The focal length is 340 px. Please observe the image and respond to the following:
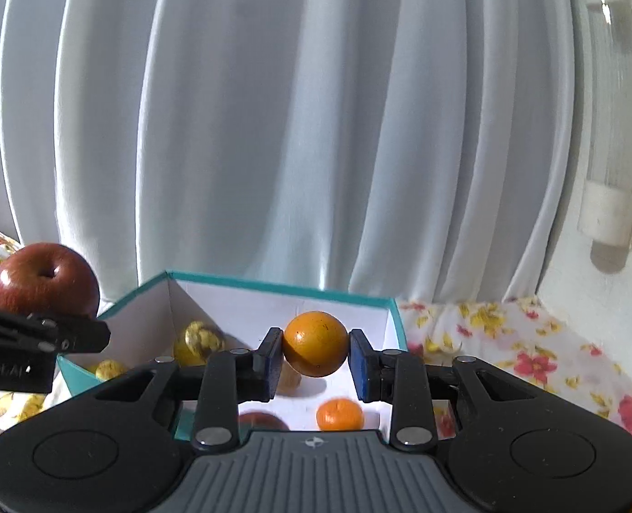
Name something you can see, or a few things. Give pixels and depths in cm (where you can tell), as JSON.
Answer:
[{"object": "white pleated curtain", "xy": [287, 131], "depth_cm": 44.7}, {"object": "clear plastic bottle", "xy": [613, 131]}, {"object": "floral cloth", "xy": [515, 349], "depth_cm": 43.3}, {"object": "small orange fruit", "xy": [315, 342], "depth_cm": 11.9}, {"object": "red apple", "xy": [264, 420], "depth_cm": 25.5}, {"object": "open box", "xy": [273, 288], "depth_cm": 38.2}]

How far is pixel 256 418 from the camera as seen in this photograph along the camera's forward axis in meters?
0.258

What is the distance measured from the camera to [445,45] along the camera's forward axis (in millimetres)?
384

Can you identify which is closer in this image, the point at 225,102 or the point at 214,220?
the point at 225,102

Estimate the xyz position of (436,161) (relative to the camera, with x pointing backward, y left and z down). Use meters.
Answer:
(-0.456, -0.173, -0.137)

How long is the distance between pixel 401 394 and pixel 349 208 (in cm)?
43.3

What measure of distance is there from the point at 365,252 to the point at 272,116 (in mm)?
245

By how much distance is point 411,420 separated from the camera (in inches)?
2.40

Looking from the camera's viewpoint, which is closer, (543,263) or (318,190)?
(318,190)

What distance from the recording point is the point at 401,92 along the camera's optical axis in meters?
0.422

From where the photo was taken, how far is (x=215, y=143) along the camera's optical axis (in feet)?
1.432

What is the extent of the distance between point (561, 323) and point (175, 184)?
2.197 feet

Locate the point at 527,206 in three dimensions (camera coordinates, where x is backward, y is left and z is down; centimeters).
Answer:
(-50.6, -37.0, -8.7)

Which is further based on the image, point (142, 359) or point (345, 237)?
point (345, 237)

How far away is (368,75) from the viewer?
41.8 cm

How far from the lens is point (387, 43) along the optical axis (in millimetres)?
399

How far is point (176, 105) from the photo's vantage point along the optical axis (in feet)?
1.301

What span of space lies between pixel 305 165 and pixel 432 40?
260 millimetres
